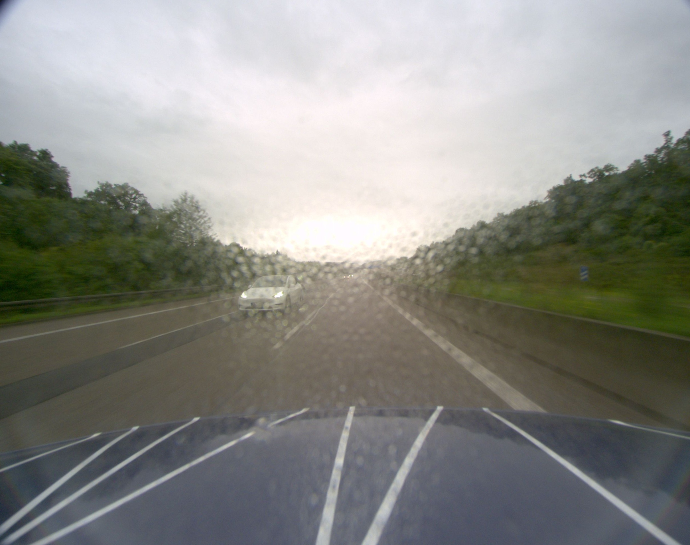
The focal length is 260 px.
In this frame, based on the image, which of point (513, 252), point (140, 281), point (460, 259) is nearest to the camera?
point (140, 281)

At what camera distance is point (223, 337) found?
7.33 metres

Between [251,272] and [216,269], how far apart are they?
23.2 ft

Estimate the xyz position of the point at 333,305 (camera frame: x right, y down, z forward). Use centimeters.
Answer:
(-58, 179, 1373)

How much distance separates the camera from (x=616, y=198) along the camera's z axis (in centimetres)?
4246

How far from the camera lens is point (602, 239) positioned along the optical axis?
3538cm

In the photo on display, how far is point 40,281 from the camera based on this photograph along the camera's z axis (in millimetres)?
13768

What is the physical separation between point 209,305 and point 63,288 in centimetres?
777

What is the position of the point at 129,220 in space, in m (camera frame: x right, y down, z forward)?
(-33.08, -7.97, 41.21)

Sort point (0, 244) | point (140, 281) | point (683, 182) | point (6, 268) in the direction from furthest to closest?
point (683, 182) > point (140, 281) > point (0, 244) > point (6, 268)

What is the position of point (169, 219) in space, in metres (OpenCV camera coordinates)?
(-17.55, -5.29, 26.69)

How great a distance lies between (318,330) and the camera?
7.90 m

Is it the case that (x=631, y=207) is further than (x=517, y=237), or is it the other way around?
(x=517, y=237)

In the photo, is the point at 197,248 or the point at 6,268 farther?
the point at 197,248

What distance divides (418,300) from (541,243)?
46097 mm

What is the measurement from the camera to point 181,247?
24.7m

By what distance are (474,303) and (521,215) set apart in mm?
67141

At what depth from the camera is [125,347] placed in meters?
6.69

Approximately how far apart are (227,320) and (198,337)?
8.69 ft

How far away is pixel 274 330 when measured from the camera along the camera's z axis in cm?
804

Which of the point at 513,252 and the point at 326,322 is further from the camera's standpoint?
the point at 513,252

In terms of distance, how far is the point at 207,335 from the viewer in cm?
768

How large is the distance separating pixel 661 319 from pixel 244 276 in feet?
135
